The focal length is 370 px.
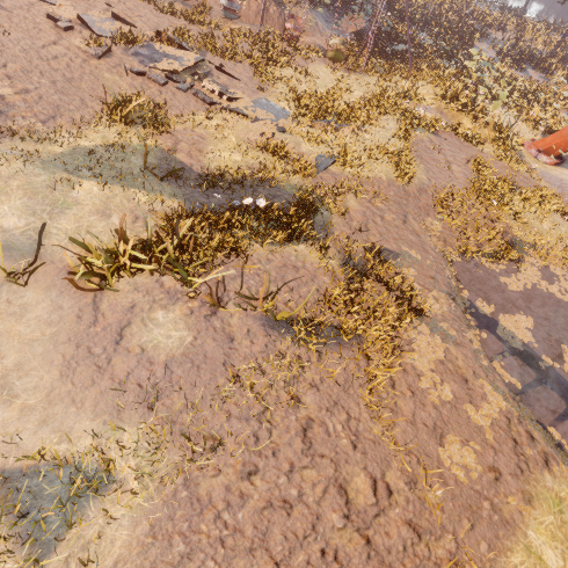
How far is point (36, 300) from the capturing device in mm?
6514

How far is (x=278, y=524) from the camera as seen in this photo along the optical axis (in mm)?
4911

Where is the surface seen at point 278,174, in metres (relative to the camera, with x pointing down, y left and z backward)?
(-3.17, 0.10, -11.25)

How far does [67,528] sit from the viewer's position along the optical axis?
444 cm

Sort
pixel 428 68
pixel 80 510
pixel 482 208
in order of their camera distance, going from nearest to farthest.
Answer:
pixel 80 510
pixel 482 208
pixel 428 68

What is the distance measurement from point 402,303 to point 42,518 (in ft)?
23.3

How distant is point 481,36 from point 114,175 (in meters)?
44.2

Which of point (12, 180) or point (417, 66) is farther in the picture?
point (417, 66)

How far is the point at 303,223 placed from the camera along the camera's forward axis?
9.64m

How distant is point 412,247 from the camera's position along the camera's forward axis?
34.4 ft

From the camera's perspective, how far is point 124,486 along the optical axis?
487cm

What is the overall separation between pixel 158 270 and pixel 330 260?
398 centimetres

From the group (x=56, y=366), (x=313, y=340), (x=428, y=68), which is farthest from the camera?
(x=428, y=68)

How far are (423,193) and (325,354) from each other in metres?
9.01

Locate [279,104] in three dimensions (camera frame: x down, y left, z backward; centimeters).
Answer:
(-708, 8, -1555)

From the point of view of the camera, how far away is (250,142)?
12.2 m

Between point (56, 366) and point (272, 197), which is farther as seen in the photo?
point (272, 197)

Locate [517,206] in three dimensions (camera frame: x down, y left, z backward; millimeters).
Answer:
(-3004, -9251, -14247)

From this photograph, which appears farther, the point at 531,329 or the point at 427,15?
the point at 427,15

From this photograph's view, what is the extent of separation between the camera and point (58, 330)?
6.21 m

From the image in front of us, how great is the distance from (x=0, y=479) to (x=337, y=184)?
9.95m

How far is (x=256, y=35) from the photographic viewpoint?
20201 millimetres

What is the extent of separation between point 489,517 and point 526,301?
7600 mm
